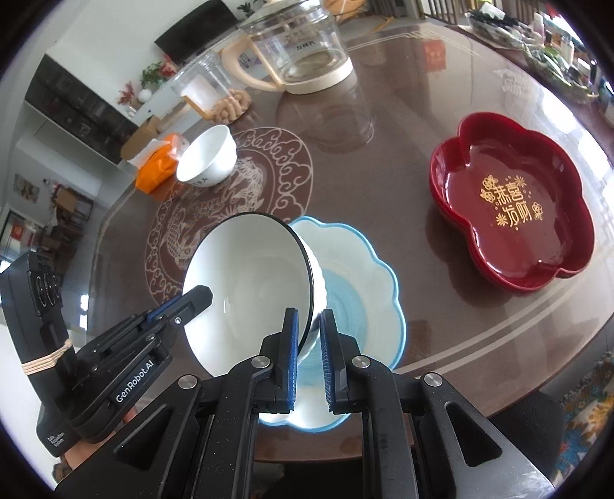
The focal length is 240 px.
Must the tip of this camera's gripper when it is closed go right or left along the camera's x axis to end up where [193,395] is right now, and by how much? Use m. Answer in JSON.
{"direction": "left", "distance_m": 0.036}

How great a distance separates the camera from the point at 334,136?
29.4 centimetres

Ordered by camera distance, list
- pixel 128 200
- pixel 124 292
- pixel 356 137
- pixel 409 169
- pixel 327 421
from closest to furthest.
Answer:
pixel 327 421 < pixel 409 169 < pixel 356 137 < pixel 124 292 < pixel 128 200

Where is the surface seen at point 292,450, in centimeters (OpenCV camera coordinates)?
(-1.2, 20.4, 18.3)

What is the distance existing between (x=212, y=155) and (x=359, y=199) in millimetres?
268

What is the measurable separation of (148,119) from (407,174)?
3.117 m

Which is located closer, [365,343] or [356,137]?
[365,343]

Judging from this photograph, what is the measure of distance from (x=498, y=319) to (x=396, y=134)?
0.784 ft

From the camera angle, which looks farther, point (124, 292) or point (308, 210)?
point (124, 292)

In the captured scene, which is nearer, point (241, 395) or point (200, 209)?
point (241, 395)

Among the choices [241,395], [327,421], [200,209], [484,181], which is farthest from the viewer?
[200,209]

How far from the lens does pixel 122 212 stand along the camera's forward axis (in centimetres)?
56.2

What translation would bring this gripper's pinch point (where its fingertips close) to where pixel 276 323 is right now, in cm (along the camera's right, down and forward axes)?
(-2.0, 1.1, 2.7)

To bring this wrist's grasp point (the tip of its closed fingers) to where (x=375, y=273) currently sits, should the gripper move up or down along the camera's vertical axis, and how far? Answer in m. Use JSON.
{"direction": "up", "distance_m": 0.023}

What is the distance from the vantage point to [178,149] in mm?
430

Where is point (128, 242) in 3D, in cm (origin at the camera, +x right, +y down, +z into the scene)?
(-43.4, -2.9, 46.9)

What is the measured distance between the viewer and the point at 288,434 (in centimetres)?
19.2

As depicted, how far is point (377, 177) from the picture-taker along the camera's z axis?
0.247 metres

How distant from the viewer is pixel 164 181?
0.471 m

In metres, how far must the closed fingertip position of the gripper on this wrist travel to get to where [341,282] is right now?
0.061

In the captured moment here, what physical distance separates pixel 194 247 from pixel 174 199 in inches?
6.16

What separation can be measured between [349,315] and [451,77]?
403 millimetres

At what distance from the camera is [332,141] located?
0.293m

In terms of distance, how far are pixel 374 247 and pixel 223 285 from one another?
0.142m

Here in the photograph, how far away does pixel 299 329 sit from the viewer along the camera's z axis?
0.132 meters

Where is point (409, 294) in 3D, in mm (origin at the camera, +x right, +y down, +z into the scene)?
(94, 36, 195)

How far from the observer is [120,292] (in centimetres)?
41.9
